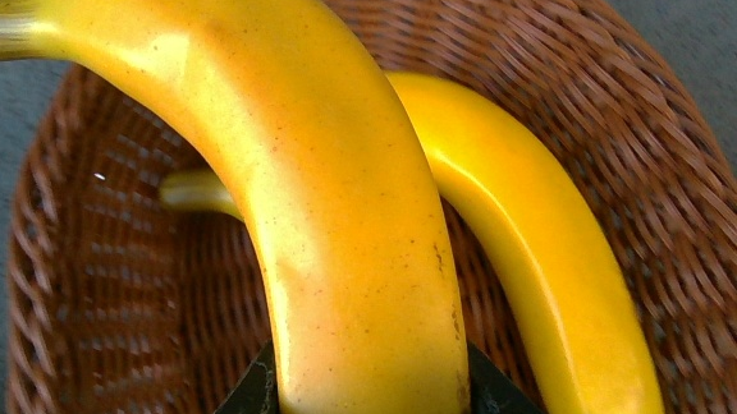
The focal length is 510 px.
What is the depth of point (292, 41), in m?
0.085
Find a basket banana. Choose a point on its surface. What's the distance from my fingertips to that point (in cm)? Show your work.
Where the fingertips would meet: pixel (367, 353), depth ≈ 10.0 cm
Basket banana: pixel (534, 247), depth ≈ 17.5 cm
Ahead = object depth − fingertip depth = 17.5 − 10.0 = 7.5 cm
Right of the fingertips ≈ 6.3 cm
Down from the fingertips ≈ -2.0 cm
Straight-line distance = √(ahead² + right² + down²) = √(7.5² + 6.3² + (-2.0)²) = 10.0 cm
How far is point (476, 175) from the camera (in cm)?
18.1
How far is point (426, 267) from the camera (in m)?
0.081
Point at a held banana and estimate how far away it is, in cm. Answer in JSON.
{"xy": [301, 182], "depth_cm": 8.1}
